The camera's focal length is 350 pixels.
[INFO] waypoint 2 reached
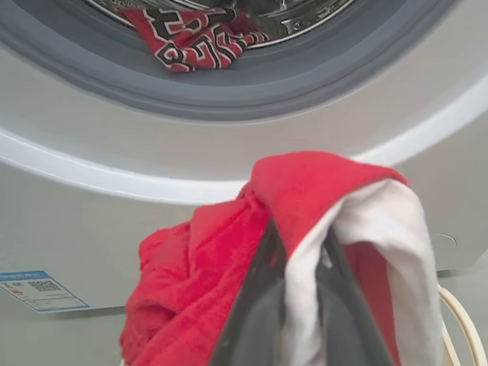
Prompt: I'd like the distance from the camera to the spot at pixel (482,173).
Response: About 26.2 cm.

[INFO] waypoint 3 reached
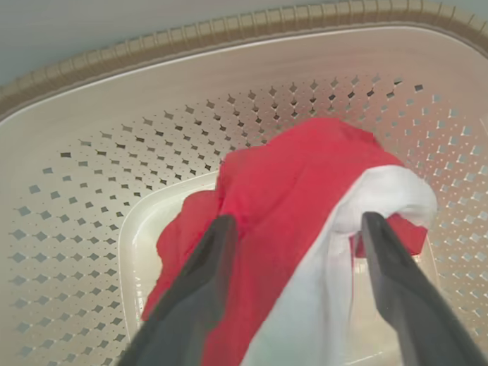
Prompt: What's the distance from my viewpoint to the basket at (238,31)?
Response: About 14.1 cm from the camera.

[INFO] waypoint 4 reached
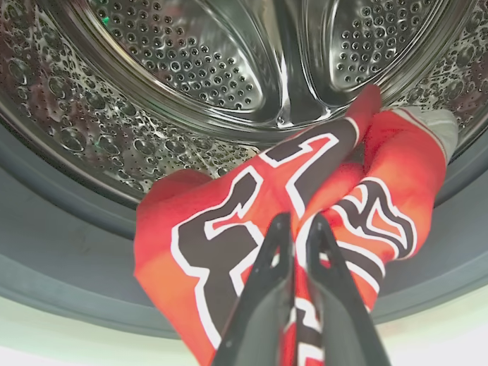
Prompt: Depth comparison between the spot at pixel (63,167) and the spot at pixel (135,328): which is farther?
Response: The spot at pixel (63,167) sits farther back.

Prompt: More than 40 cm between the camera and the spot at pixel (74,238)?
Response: No.

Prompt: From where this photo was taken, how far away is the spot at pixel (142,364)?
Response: Roughly 19.4 cm.

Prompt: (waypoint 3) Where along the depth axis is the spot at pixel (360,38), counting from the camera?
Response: The camera is 14.2 cm from the spot at pixel (360,38).

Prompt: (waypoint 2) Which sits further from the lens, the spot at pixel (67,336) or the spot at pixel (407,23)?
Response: The spot at pixel (67,336), it's more distant.

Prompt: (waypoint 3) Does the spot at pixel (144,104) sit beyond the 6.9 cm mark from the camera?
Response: Yes.

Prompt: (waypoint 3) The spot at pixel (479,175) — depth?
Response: I'd estimate 16.0 cm.

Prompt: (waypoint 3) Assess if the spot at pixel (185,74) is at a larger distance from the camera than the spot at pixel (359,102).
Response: No.

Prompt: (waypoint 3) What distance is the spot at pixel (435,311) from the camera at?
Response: It's 6.2 cm away.

